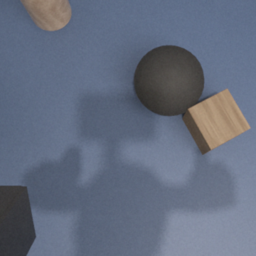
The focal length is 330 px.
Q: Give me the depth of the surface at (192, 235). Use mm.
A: 317 mm
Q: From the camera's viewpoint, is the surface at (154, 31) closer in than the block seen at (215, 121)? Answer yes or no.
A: no
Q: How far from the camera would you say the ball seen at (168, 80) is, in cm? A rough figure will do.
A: 28 cm
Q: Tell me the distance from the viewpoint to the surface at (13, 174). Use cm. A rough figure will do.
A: 34 cm
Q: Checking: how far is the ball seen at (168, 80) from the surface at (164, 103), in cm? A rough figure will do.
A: 2 cm
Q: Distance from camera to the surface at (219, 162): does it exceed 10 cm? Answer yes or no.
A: yes
